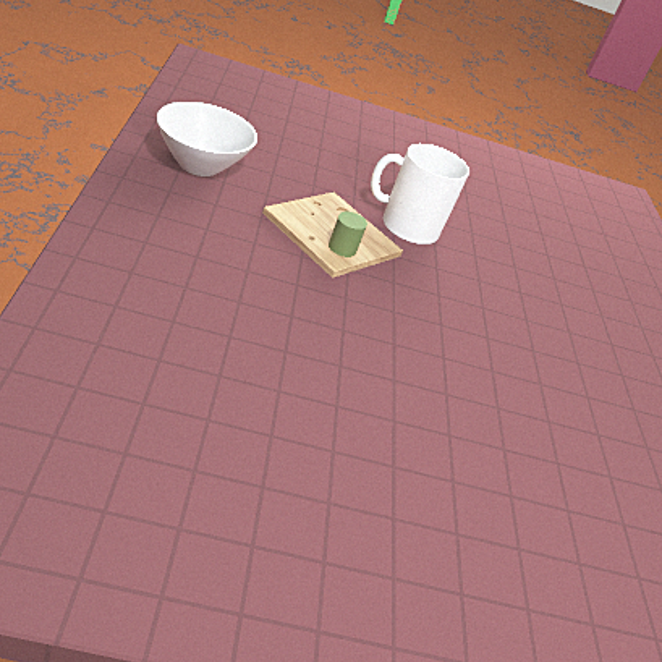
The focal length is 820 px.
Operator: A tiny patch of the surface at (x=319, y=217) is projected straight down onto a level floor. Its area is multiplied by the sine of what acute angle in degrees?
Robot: 90°
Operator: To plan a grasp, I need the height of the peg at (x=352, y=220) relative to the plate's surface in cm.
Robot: 4 cm
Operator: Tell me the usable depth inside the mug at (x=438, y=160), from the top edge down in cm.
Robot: 9 cm
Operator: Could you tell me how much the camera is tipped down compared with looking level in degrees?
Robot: 38°
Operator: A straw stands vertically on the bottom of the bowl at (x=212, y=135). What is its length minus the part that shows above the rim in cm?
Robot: 5 cm
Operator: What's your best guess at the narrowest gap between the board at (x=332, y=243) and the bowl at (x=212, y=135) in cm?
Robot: 6 cm
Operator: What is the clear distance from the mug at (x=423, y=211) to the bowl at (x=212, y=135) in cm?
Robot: 14 cm
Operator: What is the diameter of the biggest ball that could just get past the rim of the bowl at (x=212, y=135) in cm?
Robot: 11 cm
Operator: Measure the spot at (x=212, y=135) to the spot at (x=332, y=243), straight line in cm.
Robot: 22 cm
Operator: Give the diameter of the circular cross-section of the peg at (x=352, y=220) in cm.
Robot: 3 cm
